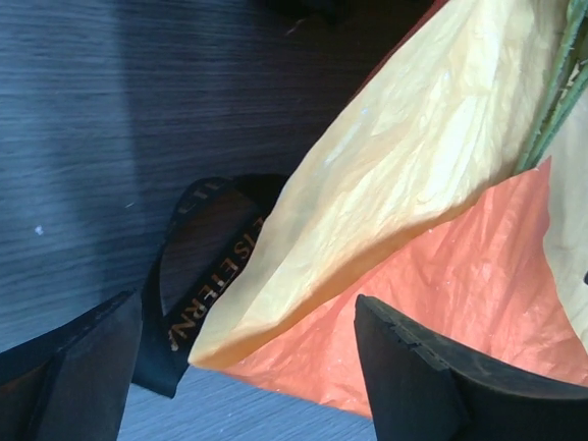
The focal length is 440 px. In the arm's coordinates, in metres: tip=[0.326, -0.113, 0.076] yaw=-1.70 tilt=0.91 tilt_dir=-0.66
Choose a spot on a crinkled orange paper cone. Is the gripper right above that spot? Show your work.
Crinkled orange paper cone: pixel (468, 279)
Going straight down, the gripper lands at: (171, 271)
Gap right in the picture ~ 0.222 m
Gap up in the picture ~ -0.027 m
Picture right, in the arm's axes = (cos(yaw), sin(yaw)) = (cos(-1.70), sin(-1.70)) = (-0.129, -0.992)
Picture up, in the arm's axes = (-sin(yaw), cos(yaw)) = (0.992, -0.129)
Move = gap right * picture right + gap up * picture up = 0.222 * (-0.129, -0.992) + (-0.027) * (0.992, -0.129) = (-0.055, -0.217) m
Goal = tip + move = (0.326, -0.113) + (-0.055, -0.217) = (0.271, -0.330) m
Distance to move = sqrt((-0.055)**2 + (-0.217)**2) = 0.224 m
Lined up (within 0.02 m)? 0.224 >= 0.02, so no
